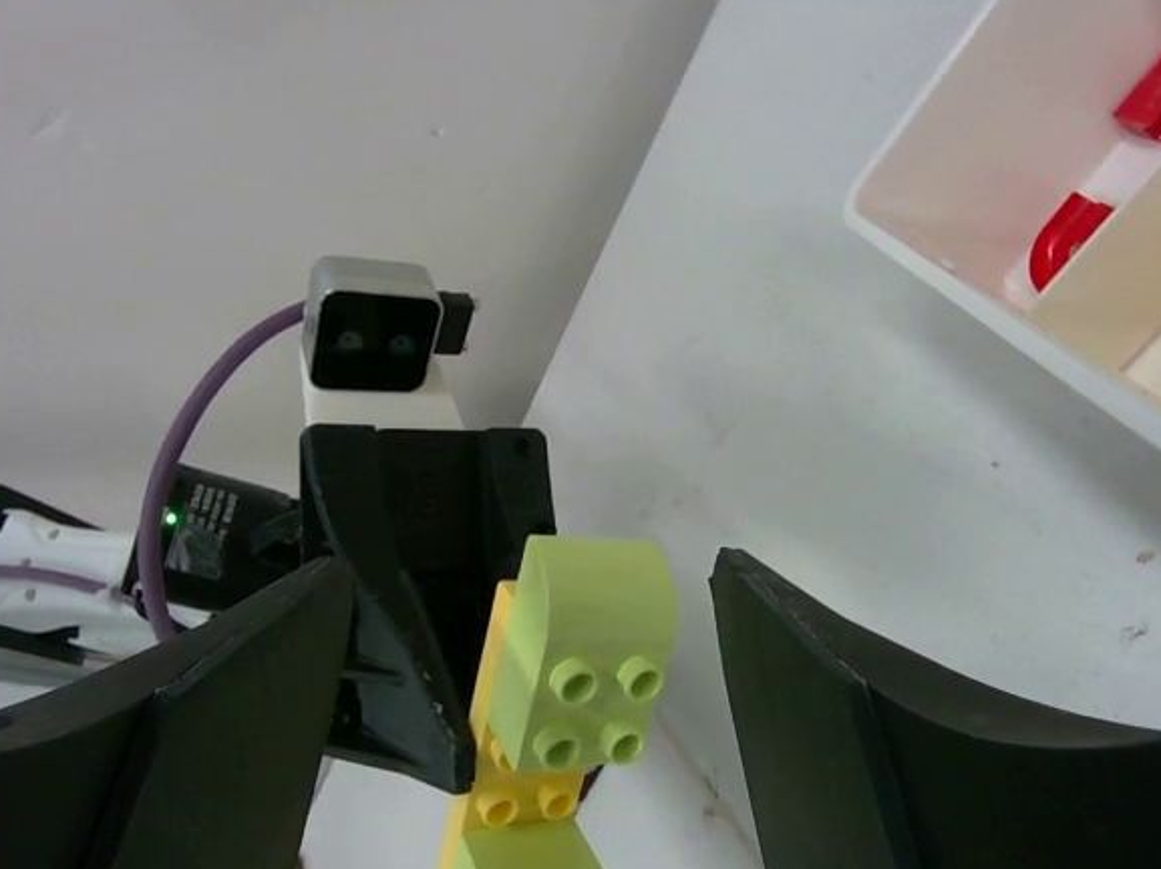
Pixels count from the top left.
**Question:** For my lab report, what is the width of the yellow-green lego at (588, 640)? A rough figure will do. Tell me briefly.
**Answer:** Just about 35 mm.

**Question:** how long the yellow-green lego at (588, 640) is? A rough figure will do. Answer in a sentence.
**Answer:** I'd put the yellow-green lego at (588, 640) at 52 mm.

**Question:** Estimate the distance from the camera to the yellow-green lego at (588, 640). A rough figure will do. Tell me briefly.
**Answer:** Roughly 162 mm.

